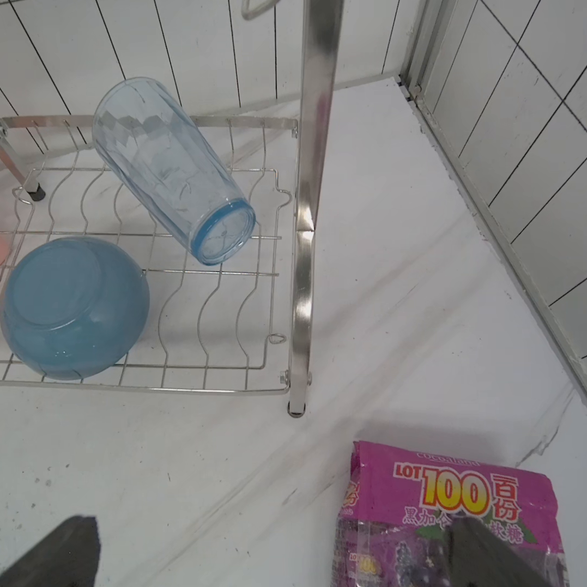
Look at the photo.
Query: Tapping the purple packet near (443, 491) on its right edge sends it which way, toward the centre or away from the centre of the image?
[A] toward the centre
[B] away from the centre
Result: A
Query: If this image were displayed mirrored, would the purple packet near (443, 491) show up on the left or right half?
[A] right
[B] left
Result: B
